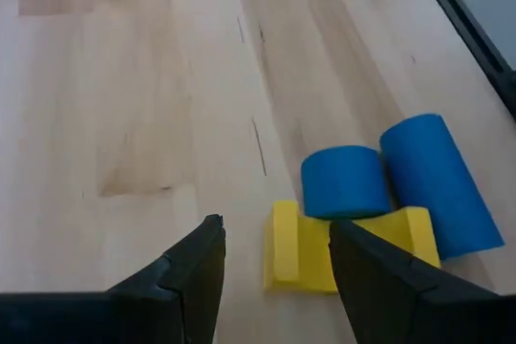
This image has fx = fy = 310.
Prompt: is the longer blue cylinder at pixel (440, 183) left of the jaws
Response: No

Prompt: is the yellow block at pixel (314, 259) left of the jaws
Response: No

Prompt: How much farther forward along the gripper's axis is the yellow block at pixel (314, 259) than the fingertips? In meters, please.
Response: Roughly 0.011 m

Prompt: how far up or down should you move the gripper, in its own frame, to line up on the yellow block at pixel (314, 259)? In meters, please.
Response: Down 0.020 m

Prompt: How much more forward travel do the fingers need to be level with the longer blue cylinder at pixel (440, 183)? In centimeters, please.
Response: Roughly 2.2 cm

